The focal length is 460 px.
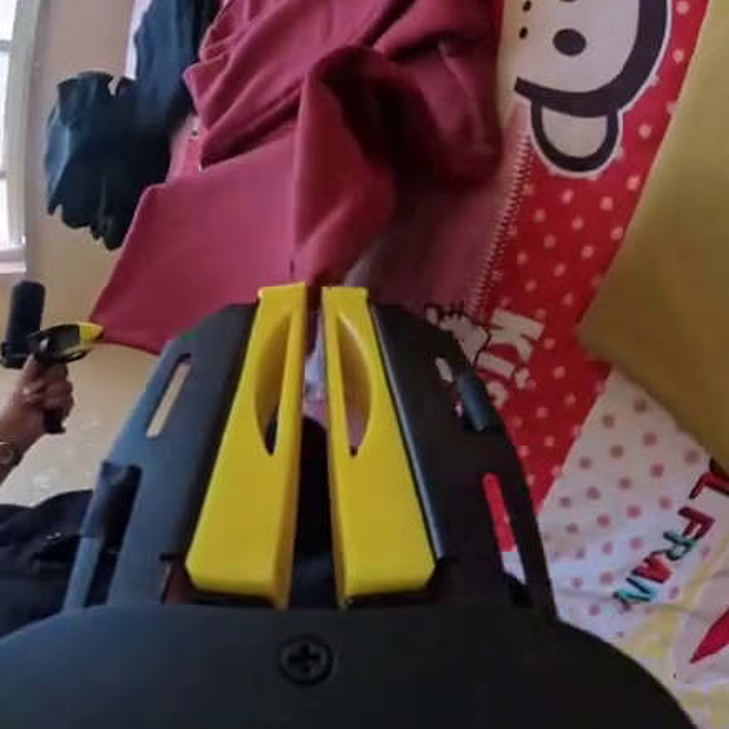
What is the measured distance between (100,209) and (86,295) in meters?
1.003

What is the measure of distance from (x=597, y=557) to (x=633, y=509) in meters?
0.036

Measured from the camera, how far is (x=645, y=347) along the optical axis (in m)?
0.208

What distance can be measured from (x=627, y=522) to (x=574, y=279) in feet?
0.461

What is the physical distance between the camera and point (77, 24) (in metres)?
1.050

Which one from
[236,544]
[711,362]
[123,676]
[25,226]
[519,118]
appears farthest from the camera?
[25,226]

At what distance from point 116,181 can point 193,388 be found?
2.768ft

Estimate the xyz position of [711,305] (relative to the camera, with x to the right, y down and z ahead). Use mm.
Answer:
(159, -21, 179)

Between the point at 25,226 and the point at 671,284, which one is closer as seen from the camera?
the point at 671,284

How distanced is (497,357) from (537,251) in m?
0.071

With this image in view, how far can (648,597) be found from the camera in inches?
8.63

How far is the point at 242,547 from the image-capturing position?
65 millimetres

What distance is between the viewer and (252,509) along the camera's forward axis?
0.070 metres

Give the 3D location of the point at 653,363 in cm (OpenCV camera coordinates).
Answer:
(14.3, 0.3, 20.7)

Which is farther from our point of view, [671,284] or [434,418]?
[671,284]

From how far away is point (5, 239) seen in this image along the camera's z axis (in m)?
1.369

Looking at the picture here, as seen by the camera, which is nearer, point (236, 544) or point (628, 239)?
point (236, 544)

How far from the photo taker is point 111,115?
712mm

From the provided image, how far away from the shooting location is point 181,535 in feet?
0.212

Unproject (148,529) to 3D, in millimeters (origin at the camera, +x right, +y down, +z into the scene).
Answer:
(-33, 26, 65)

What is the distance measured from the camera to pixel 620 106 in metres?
0.210

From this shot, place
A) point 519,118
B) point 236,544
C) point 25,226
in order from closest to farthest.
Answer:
point 236,544
point 519,118
point 25,226

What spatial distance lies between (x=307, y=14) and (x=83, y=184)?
577 mm
